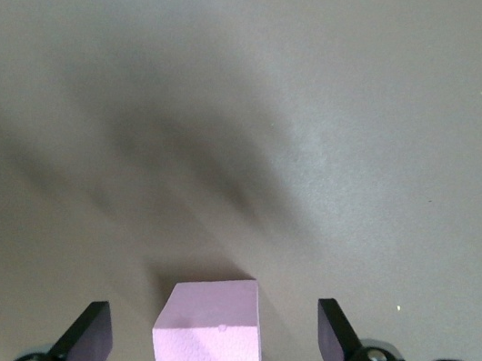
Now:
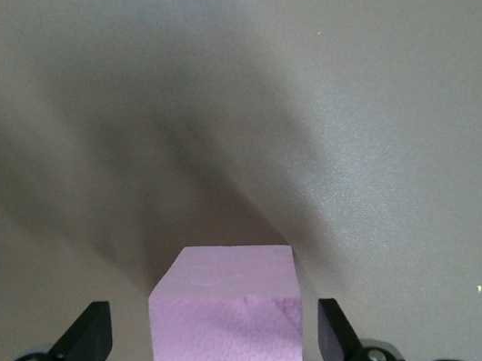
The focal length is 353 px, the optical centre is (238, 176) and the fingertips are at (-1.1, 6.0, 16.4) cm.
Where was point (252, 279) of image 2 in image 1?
[225, 312]
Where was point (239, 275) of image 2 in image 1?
[216, 308]
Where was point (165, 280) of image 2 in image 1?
[163, 313]
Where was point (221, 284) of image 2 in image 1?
[203, 316]
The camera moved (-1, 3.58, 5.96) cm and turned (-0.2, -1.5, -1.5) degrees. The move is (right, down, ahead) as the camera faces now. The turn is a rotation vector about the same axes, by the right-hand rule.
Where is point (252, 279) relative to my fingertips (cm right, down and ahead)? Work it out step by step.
In image 1: (225, 312)
Lens distortion: small
With the camera's turn undone = (225, 312) rotated by (0.2, 1.5, 1.5) degrees = (231, 310)
Disparity in y = 310 - 279 = 31 px
Pixels from centre = 310 - 176 = 134 px
Depth = (focal length · move down - pixels from centre · move ahead) / disparity = (353 · 3.58 - 134 · 5.96) / 31 = (1263.74 - 798.64) / 31 = 465.1 / 31 = 15.0 cm
Right of the camera = (x - centre x) · depth / focal length = (252 - 238) · 15.0 / 353 = 0.6 cm
Down from the camera = (y - centre y) · depth / focal length = (279 - 176) · 15.0 / 353 = 4.4 cm
From the fingertips = (right, down, depth) - fingertips = (0.6, 4.4, 15.0) - (-1.1, 6.0, 16.4) = (1.7, -1.6, -1.4) cm
Would the fingertips close on that exact spot? maybe
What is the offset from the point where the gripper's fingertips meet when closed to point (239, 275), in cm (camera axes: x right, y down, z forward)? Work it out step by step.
In image 1: (216, 308)
Lens distortion: small
With the camera's turn undone = (216, 308) rotated by (0.2, 1.5, 1.5) degrees = (222, 306)
Disparity in y = 306 - 275 = 31 px
Pixels from centre = 306 - 176 = 130 px
Depth = (focal length · move down - pixels from centre · move ahead) / disparity = (353 · 3.58 - 130 · 5.96) / 31 = (1263.74 - 774.8) / 31 = 488.94 / 31 = 15.8 cm
Right of the camera = (x - centre x) · depth / focal length = (239 - 238) · 15.8 / 353 = 0.0 cm
Down from the camera = (y - centre y) · depth / focal length = (275 - 176) · 15.8 / 353 = 4.4 cm
From the fingertips = (right, down, depth) - fingertips = (0.0, 4.4, 15.8) - (-1.1, 6.0, 16.4) = (1.1, -1.6, -0.6) cm
Would the fingertips close on that exact spot? maybe
